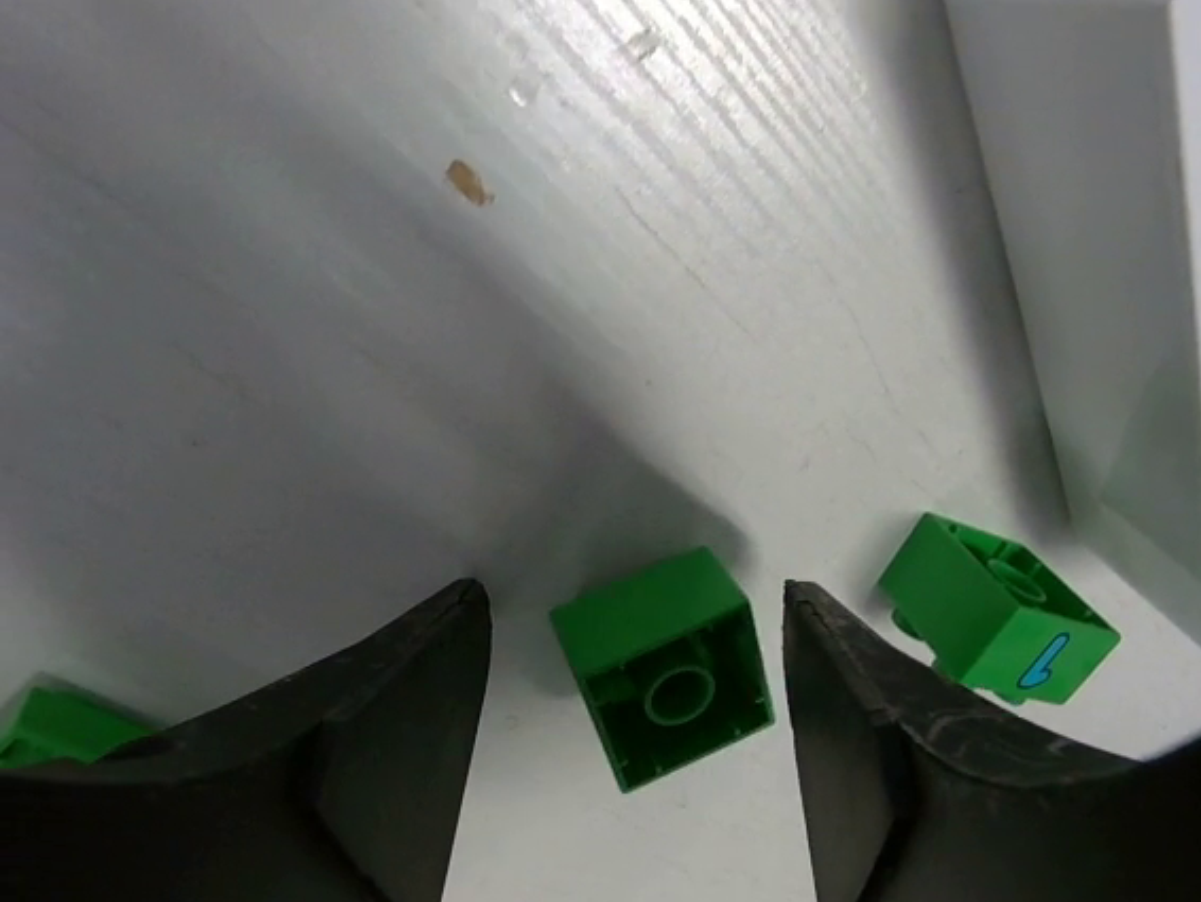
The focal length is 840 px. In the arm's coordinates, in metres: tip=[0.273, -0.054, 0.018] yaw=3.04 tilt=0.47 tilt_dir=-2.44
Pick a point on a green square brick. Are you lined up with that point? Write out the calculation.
Green square brick: pixel (658, 644)
Where the gripper would land: (633, 598)
Offset right in the picture ≈ 0.001 m
Offset up in the picture ≈ 0.000 m
Picture right, in the arm's axes = (cos(yaw), sin(yaw)) = (cos(3.04), sin(3.04)) = (-0.995, 0.101)
Picture up, in the arm's axes = (-sin(yaw), cos(yaw)) = (-0.101, -0.995)
Move = offset right * picture right + offset up * picture up = 0.001 * (-0.995, 0.101) + 0.000 * (-0.101, -0.995) = (-0.001, 0.000) m
Goal = tip + move = (0.273, -0.054) + (-0.001, 0.000) = (0.272, -0.054) m
Distance to move = sqrt((-0.001)^2 + 0.000^2) = 0.001 m
Lined up (within 0.02 m)? 0.001 < 0.02, so yes
